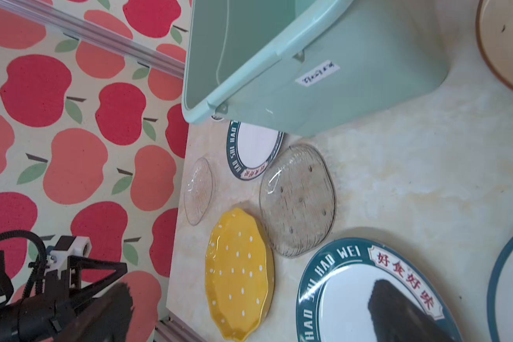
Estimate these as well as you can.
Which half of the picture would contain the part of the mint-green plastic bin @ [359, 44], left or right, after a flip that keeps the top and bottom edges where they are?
Left
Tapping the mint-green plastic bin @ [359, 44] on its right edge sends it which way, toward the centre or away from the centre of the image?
Toward the centre
